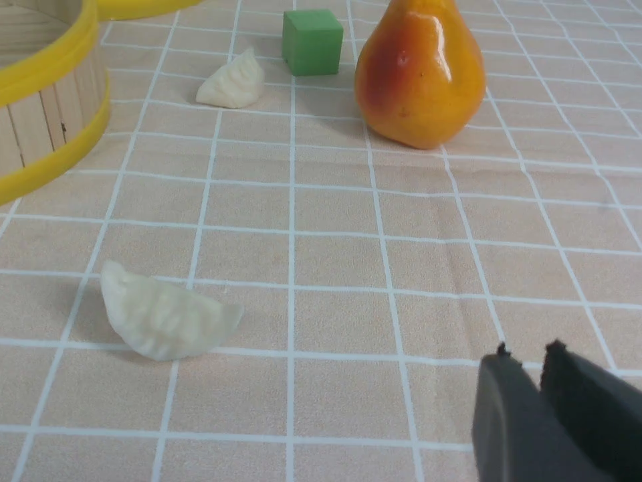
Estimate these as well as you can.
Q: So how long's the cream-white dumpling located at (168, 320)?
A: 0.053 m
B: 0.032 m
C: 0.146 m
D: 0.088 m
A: A
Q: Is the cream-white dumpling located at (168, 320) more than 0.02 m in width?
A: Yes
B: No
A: A
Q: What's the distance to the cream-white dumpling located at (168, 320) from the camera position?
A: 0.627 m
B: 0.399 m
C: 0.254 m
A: C
